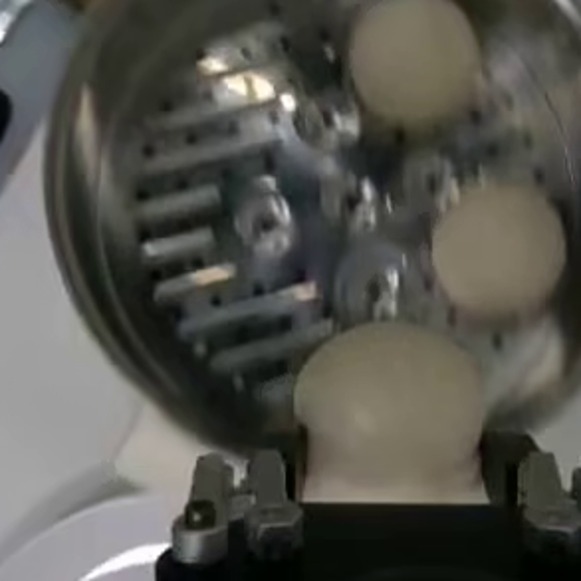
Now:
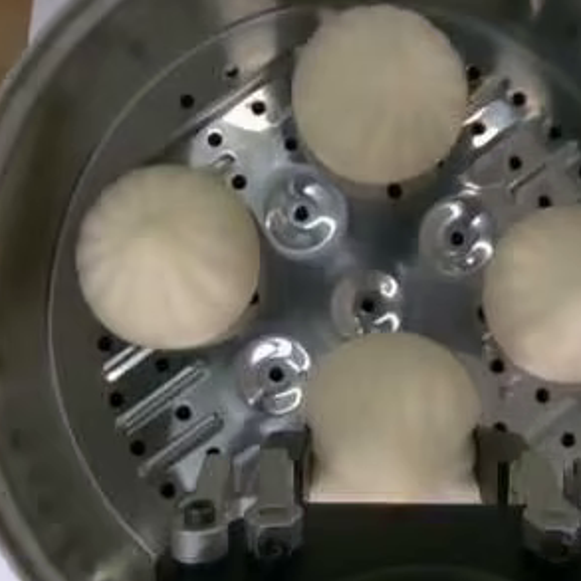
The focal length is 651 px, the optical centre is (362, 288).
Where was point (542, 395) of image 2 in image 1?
[452, 318]
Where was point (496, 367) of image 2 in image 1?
[427, 285]
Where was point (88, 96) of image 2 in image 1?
out of view
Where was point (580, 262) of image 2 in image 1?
[510, 217]
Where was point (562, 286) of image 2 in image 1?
[492, 229]
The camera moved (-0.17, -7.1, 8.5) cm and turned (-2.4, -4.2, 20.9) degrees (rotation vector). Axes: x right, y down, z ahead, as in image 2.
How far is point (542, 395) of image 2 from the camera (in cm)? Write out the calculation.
Match in image 1: (452, 318)
Lens distortion: small
Without the rotation = (452, 318) rotated by (2.4, 4.2, -20.9) degrees = (500, 248)
Parallax in y = 248 - 395 = -147 px
Pixels from centre = 248 - 288 = -40 px
Depth = (focal length × move down - pixels from centre × move ahead) / parallax = (651 × (-7.1) - (-40) × 8.5) / (-147) = (-4622.1 - (-340)) / (-147) = -4282.1 / (-147) = 29.1 cm
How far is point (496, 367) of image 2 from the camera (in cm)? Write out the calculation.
Match in image 1: (427, 285)
Lens distortion: small
Without the rotation = (427, 285) rotated by (2.4, 4.2, -20.9) degrees = (464, 226)
Parallax in y = 226 - 367 = -141 px
Pixels from centre = 226 - 288 = -62 px
Depth = (focal length × move down - pixels from centre × move ahead) / parallax = (651 × (-7.1) - (-62) × 8.5) / (-141) = (-4622.1 - (-527)) / (-141) = -4095.1 / (-141) = 29.0 cm
